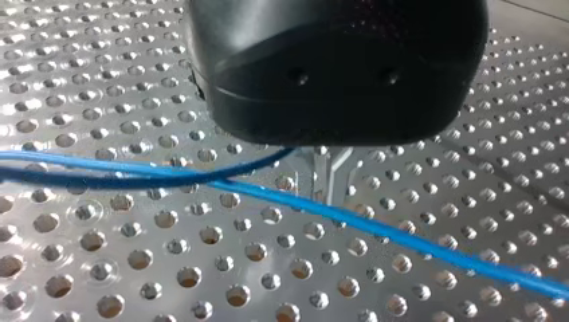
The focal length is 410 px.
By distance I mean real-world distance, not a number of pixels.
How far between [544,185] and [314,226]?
0.137m

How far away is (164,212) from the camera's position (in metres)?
0.173

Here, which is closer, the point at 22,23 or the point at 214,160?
the point at 214,160

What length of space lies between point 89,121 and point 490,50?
0.287 m

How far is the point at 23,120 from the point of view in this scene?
0.624ft

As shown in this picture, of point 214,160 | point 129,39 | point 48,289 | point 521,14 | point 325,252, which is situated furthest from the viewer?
point 521,14

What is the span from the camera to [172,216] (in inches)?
6.80

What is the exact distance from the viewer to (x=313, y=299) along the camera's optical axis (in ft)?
0.526

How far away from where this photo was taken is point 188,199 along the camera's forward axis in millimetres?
178

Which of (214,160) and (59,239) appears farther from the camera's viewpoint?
(214,160)

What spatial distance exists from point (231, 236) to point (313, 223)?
0.037m

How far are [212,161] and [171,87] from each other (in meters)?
0.056

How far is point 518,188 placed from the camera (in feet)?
0.723

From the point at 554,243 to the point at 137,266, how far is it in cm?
19.3

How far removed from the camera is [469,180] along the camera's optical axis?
218 millimetres

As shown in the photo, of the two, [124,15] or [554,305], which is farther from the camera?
[124,15]

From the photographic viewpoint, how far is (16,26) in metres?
0.234

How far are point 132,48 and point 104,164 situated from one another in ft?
0.300

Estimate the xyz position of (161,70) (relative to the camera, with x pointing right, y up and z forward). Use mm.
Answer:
(-73, 57, 236)

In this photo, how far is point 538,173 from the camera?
0.765ft

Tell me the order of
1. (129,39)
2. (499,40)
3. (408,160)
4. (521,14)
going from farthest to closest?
(521,14) > (499,40) > (129,39) > (408,160)

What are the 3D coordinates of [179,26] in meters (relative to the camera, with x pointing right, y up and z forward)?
(-0.070, 0.092, 0.262)

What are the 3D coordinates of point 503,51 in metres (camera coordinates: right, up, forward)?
(0.168, 0.092, 0.318)
